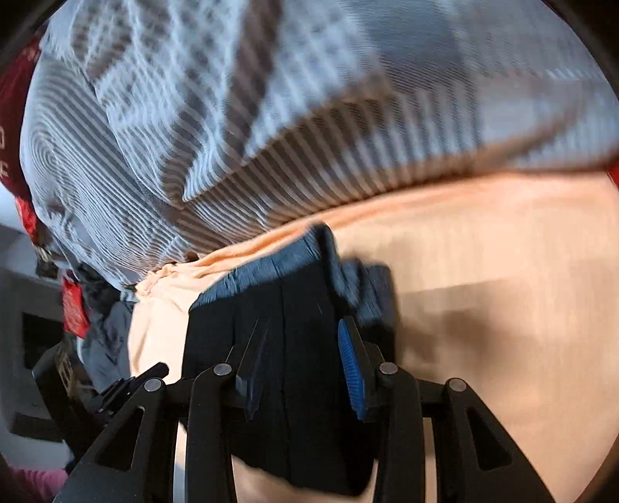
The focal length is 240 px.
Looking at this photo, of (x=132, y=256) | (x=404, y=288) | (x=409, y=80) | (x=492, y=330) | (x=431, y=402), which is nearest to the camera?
(x=431, y=402)

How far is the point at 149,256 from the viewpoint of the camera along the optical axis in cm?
41.5

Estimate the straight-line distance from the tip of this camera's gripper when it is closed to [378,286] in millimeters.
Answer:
94

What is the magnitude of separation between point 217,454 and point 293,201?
22.3 centimetres

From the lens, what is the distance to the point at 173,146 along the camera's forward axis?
17.4 cm

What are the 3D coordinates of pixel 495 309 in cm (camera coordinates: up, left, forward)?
(-3.7, -15.5, 14.1)

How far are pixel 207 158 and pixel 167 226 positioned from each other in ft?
0.644

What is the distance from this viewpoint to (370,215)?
23.8cm

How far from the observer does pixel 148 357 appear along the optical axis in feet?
1.510

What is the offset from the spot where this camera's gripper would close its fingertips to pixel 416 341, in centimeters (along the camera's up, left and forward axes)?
(-3.0, -9.4, 4.8)

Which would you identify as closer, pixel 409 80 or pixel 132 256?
pixel 409 80

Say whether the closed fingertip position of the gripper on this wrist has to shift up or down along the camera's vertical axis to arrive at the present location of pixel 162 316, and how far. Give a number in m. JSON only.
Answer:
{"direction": "down", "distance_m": 0.086}

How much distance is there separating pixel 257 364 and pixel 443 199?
0.211 metres

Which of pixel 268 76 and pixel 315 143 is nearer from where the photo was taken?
pixel 268 76

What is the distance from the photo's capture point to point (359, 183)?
198 millimetres

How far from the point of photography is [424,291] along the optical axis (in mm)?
186

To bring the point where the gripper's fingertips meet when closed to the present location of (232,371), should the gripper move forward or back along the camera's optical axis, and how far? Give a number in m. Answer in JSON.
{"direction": "back", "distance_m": 0.055}

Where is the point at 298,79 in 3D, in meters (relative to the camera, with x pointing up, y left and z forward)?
(0.115, 0.004, 0.115)

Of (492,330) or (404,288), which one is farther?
(404,288)

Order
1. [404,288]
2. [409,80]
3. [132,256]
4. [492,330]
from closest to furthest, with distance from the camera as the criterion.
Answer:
[409,80]
[492,330]
[404,288]
[132,256]

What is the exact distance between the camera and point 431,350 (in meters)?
0.166

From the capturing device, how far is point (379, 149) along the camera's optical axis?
0.155m

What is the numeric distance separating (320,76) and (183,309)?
448 mm

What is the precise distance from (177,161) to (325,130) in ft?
0.482

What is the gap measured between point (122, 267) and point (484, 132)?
0.747m

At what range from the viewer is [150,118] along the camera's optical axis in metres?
0.153

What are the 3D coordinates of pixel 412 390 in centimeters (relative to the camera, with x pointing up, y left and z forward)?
(-4.1, -3.5, 6.2)
